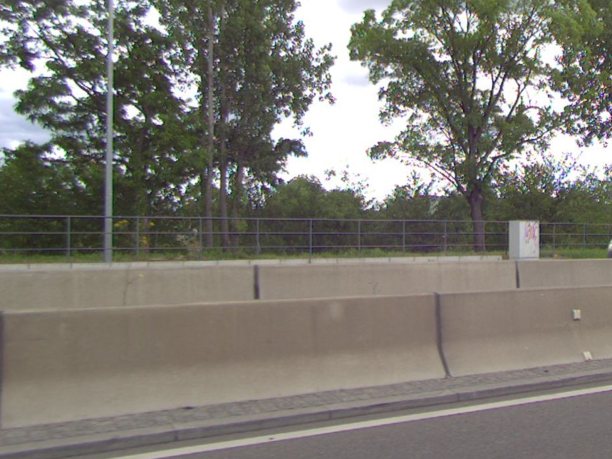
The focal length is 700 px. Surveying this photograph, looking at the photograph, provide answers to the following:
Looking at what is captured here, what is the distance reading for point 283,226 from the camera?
34176 millimetres

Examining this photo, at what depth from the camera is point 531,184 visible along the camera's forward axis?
3706 cm

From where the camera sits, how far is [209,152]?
2690cm

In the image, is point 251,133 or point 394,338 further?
point 251,133

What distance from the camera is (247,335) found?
18.8 feet

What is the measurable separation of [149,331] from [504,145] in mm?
31139

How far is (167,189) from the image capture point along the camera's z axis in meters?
31.0

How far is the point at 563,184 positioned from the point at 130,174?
2348 cm

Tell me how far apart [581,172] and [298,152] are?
2037cm

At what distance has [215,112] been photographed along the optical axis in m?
27.6

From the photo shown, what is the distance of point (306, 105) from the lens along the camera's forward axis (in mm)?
30909

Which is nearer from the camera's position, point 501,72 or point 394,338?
point 394,338

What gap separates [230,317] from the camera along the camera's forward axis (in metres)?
5.67

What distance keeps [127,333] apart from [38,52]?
78.8 ft

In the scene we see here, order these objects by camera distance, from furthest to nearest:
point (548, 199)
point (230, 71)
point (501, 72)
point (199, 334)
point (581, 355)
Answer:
point (548, 199), point (501, 72), point (230, 71), point (581, 355), point (199, 334)

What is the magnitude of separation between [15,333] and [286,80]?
24.1 m

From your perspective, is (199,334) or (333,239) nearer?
(199,334)

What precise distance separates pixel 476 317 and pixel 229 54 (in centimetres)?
2064

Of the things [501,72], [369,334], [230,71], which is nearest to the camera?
[369,334]

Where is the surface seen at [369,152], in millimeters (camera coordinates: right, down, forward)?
(3655, -4191, 39758)

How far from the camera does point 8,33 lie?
86.8 feet

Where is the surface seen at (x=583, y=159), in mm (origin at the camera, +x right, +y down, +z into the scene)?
(18839, -4554, 45409)

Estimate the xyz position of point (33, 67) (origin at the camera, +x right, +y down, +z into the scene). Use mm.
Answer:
(-10199, -5943, 28458)
